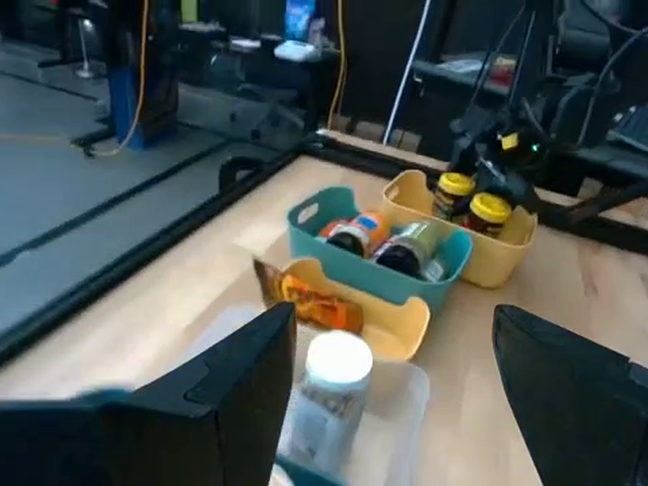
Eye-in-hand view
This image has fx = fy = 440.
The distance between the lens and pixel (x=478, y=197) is 22.2 inches.
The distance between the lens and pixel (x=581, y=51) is 19.7 inches.
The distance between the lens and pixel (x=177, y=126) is 127.1 inches.
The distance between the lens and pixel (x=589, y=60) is 19.8 inches.
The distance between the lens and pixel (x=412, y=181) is 26.2 inches.
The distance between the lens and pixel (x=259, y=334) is 3.4 inches.
